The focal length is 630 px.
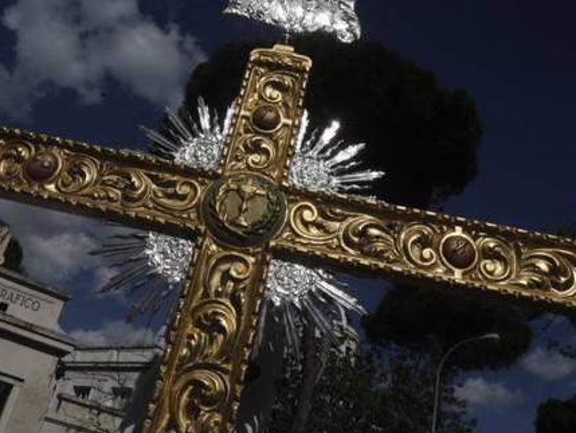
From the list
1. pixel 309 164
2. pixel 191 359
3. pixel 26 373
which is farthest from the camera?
pixel 26 373

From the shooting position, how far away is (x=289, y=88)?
287 cm

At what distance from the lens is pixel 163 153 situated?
9.94 feet

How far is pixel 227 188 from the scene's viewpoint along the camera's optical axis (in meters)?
2.53

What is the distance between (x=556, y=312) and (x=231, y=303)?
1.24 m

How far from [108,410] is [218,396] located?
56.8 ft

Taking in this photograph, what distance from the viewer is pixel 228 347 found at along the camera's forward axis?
2222mm

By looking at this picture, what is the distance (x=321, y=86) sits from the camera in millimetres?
11491

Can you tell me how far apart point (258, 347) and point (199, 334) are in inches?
13.1

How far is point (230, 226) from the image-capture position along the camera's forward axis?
2.44 m

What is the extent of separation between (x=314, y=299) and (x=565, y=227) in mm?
10789

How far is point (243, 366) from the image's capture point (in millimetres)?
2211

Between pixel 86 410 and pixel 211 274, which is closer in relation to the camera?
pixel 211 274

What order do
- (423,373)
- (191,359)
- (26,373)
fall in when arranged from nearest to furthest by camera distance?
(191,359), (26,373), (423,373)

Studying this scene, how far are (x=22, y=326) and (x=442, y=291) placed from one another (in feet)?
52.7

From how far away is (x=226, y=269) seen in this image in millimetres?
2369

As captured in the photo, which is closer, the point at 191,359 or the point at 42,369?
the point at 191,359

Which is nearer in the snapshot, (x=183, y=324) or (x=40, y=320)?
(x=183, y=324)

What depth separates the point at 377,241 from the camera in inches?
99.2

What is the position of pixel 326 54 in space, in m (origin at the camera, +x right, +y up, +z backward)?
(0.69, 2.97, -11.58)

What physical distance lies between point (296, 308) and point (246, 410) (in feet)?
1.60

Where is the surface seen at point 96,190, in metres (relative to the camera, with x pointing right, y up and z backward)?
(-0.78, 0.11, -2.53)

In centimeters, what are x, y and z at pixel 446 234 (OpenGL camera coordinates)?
(62, -7, -254)
